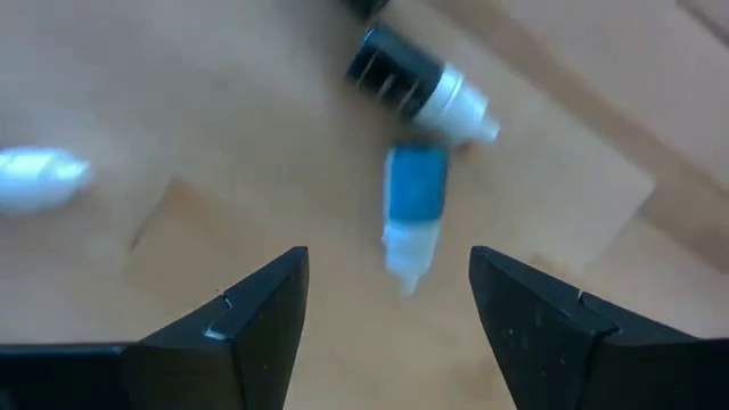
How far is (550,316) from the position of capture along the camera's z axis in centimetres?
6.9

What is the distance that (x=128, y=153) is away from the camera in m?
0.12

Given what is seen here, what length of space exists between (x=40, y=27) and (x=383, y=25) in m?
0.11

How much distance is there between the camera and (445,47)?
0.383ft

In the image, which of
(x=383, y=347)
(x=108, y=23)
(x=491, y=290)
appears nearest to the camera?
(x=491, y=290)

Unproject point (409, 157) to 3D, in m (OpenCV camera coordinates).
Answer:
(0.013, -0.014, 0.109)

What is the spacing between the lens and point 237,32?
114 millimetres

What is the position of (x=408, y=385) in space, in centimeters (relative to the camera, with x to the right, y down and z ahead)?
(1.8, 7.3, 14.9)

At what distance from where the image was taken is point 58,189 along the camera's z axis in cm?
11.6

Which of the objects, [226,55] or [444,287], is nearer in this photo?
[226,55]

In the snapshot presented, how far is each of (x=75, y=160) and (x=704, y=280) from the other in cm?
22.6

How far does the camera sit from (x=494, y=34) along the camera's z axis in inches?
4.57

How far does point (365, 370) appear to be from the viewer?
147mm

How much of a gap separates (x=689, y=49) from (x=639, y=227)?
60mm

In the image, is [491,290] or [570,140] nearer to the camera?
[491,290]

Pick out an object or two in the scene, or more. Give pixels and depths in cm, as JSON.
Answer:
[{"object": "white cap", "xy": [456, 107], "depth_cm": 10.6}]

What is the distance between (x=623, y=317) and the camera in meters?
0.06
